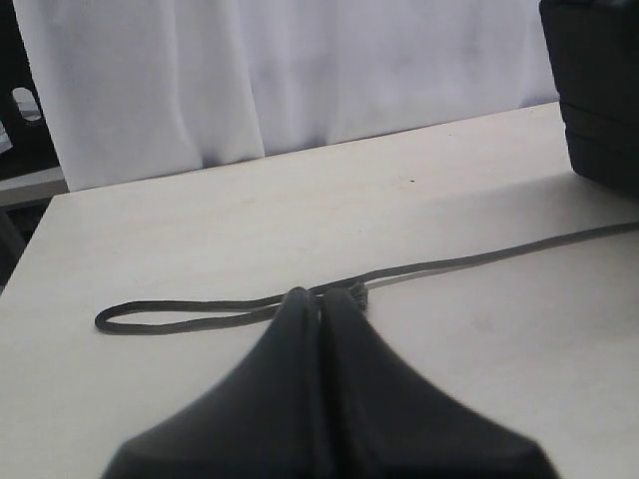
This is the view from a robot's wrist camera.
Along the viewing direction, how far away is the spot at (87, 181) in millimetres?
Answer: About 621 millimetres
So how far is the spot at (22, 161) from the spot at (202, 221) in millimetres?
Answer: About 656 millimetres
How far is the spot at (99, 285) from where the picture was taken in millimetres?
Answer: About 449 millimetres
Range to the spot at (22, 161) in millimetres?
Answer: About 985 millimetres
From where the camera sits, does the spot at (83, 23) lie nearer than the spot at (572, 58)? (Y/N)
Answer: N
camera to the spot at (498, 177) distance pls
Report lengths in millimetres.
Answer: About 557 millimetres
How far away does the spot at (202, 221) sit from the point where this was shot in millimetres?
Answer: About 533 millimetres
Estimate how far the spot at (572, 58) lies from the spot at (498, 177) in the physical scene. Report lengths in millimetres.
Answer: About 152 millimetres
